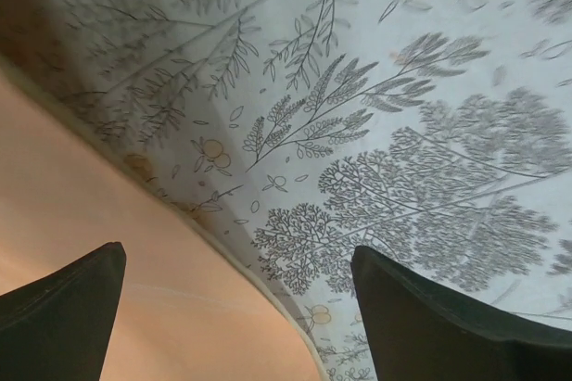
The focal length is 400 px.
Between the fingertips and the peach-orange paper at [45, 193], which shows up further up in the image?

The peach-orange paper at [45, 193]

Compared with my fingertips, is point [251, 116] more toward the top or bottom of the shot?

Top

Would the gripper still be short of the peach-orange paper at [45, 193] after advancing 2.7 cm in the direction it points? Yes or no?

Yes

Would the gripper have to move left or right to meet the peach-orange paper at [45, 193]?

left

